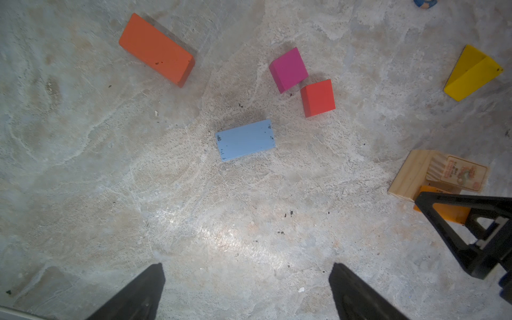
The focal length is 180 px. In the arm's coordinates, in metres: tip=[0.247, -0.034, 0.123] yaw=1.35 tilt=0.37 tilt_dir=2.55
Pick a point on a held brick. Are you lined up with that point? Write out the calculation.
Held brick: at (443, 213)
Where the gripper would land: (231, 203)
Gap right in the image ≈ 0.225 m
Gap up in the image ≈ -0.004 m
Image right, in the arm's axes = (cos(yaw), sin(yaw)) = (cos(1.35), sin(1.35)) = (0.219, 0.976)
Image up, in the arm's axes = (-sin(yaw), cos(yaw)) = (-0.976, 0.219)
Move = gap right × image right + gap up × image up = 0.225 × (0.219, 0.976) + (-0.004) × (-0.976, 0.219) = (0.053, 0.219) m
Target = tip + move = (0.247, -0.034) + (0.053, 0.219) = (0.300, 0.185) m
Distance to move = √(0.053² + 0.219²) = 0.225 m
Lined up (within 0.02 m)? 0.225 ≥ 0.02, so no
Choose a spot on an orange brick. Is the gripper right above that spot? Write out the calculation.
Orange brick: at (156, 50)
Where the gripper would land: (231, 203)
Gap right in the image ≈ -0.069 m
Gap up in the image ≈ 0.146 m
Image right, in the arm's axes = (cos(yaw), sin(yaw)) = (cos(1.35), sin(1.35)) = (0.219, 0.976)
Image up, in the arm's axes = (-sin(yaw), cos(yaw)) = (-0.976, 0.219)
Move = gap right × image right + gap up × image up = -0.069 × (0.219, 0.976) + 0.146 × (-0.976, 0.219) = (-0.158, -0.035) m
Target = tip + move = (0.247, -0.034) + (-0.158, -0.035) = (0.089, -0.069) m
Distance to move = √((-0.158)² + (-0.035)²) = 0.162 m
Lined up (within 0.02 m)? 0.162 ≥ 0.02, so no
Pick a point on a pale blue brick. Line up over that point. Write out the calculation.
Pale blue brick: at (244, 139)
Where the gripper would land: (231, 203)
Gap right in the image ≈ 0.014 m
Gap up in the image ≈ 0.069 m
Image right, in the arm's axes = (cos(yaw), sin(yaw)) = (cos(1.35), sin(1.35)) = (0.219, 0.976)
Image up, in the arm's axes = (-sin(yaw), cos(yaw)) = (-0.976, 0.219)
Move = gap right × image right + gap up × image up = 0.014 × (0.219, 0.976) + 0.069 × (-0.976, 0.219) = (-0.064, 0.029) m
Target = tip + move = (0.247, -0.034) + (-0.064, 0.029) = (0.183, -0.005) m
Distance to move = √((-0.064)² + 0.029²) = 0.070 m
Lined up already (within 0.02 m)? 0.070 ≥ 0.02, so no
